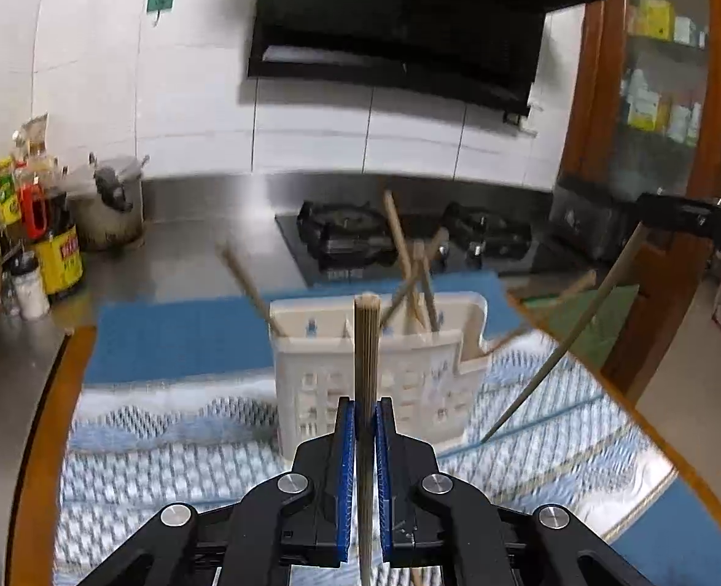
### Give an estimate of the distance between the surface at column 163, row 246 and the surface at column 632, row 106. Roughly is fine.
63 inches

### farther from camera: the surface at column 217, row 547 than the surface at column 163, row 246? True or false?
False

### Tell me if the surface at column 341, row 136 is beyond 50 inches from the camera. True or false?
False

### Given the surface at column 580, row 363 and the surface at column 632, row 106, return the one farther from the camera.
The surface at column 632, row 106

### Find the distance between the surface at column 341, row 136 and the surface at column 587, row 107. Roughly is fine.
39 inches

